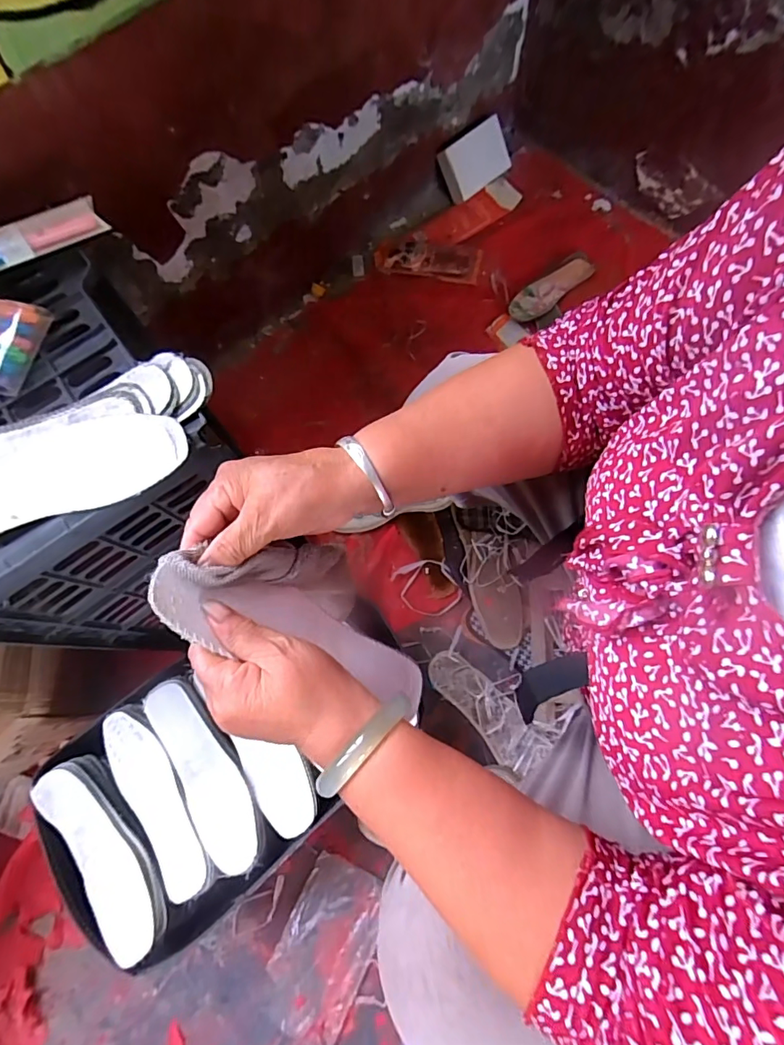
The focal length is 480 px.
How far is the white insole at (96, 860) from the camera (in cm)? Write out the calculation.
Endpoints: (53, 768), (150, 953)
Actual size ≈ 24.7 cm
Apparent size = √((150 − 53)² + (953 − 768)²) = 209 px
Distance from the camera = focal length × actual size / apparent size = 480 × 24.7 / 209 = 56.7 cm
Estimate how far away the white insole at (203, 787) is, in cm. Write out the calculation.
Endpoints: (166, 683), (249, 872)
Actual size ≈ 25.0 cm
Apparent size = √((249 − 166)² + (872 − 683)²) = 206 px
Distance from the camera = focal length × actual size / apparent size = 480 × 25.0 / 206 = 58.3 cm
